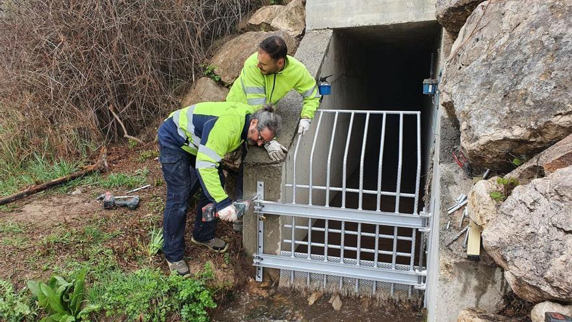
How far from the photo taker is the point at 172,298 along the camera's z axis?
3.15 m

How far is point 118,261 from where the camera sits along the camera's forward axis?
11.4 feet

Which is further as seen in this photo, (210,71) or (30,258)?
(210,71)

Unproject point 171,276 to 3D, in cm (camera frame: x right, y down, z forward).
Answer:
(-97, 97, 322)

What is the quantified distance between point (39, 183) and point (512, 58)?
203 inches

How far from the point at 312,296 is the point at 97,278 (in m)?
1.90

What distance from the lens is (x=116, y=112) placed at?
5777 mm

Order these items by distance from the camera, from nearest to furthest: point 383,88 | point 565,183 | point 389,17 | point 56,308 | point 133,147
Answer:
point 565,183 → point 56,308 → point 389,17 → point 133,147 → point 383,88

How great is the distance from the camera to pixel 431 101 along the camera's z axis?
5469 mm

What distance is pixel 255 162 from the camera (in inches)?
138

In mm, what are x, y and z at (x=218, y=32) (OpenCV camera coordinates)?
(-1089, -2053, 6137)

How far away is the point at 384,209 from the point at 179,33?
4.04 meters

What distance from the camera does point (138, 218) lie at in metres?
4.07

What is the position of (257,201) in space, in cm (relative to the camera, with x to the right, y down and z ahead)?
(-26, 38, 351)

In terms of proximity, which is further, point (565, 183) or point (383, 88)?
point (383, 88)

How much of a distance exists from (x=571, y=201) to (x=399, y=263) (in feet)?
9.38

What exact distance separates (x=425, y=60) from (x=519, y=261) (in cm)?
783

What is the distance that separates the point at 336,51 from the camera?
204 inches

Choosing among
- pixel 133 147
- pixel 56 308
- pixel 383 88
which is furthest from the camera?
pixel 383 88

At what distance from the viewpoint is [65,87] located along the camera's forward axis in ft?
17.5

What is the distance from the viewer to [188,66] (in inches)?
234

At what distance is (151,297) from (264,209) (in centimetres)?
119

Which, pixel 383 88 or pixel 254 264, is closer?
pixel 254 264
